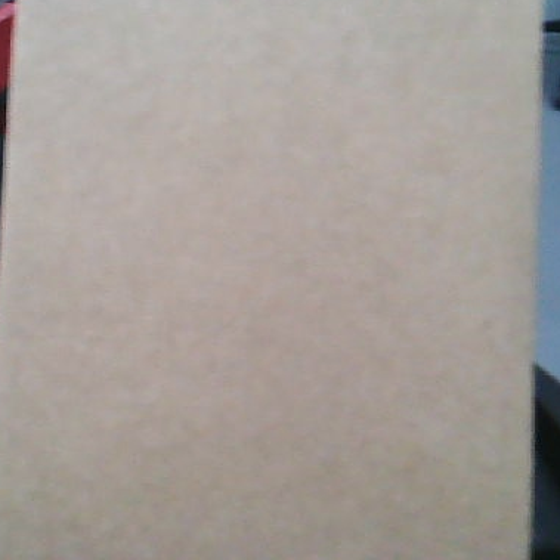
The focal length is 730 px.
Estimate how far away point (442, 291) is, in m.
0.07
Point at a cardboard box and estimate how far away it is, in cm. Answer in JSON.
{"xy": [268, 220], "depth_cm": 7.4}
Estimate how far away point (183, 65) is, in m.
0.07
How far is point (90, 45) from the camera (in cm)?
7.6
